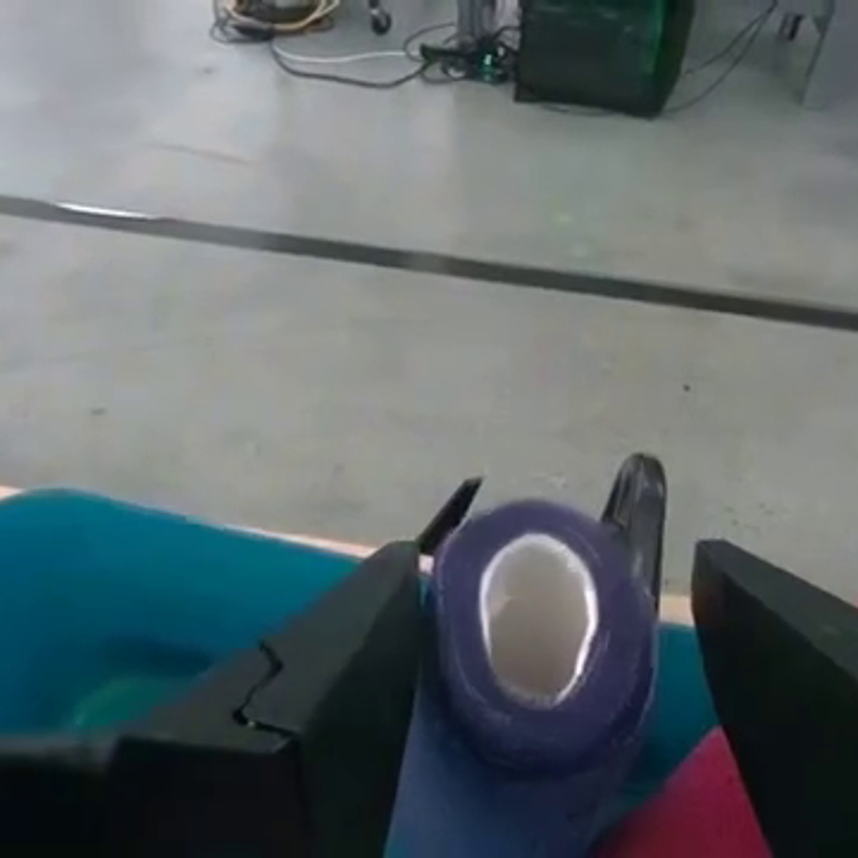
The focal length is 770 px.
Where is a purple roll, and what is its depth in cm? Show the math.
Position in the image: (535, 689)
Edges: (426, 671), (650, 705)
Apparent size = sqrt((650 - 426)^2 + (705 - 671)^2) = 227 px
Physical size ≈ 2.9 cm
Depth = focal length * physical size / apparent size = 770 * 2.9 / 227 = 9.8 cm
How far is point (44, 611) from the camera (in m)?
0.171
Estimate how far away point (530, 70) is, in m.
2.309
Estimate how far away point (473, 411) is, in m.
1.434
